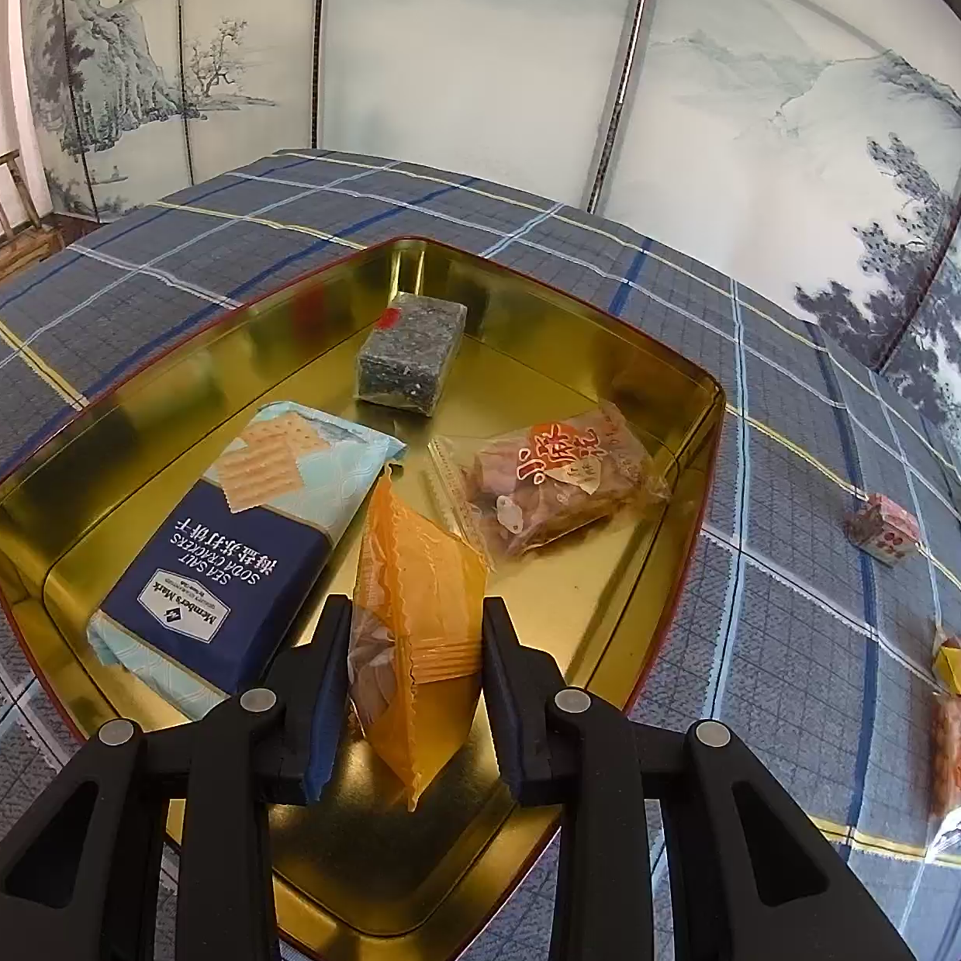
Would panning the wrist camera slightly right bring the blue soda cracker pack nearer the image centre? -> no
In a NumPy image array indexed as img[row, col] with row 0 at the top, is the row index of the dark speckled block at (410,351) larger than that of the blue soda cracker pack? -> no
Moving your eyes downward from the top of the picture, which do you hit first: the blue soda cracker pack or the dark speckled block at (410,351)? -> the dark speckled block
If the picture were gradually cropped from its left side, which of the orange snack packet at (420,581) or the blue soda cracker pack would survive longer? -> the orange snack packet
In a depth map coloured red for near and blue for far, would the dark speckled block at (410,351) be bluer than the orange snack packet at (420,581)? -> yes
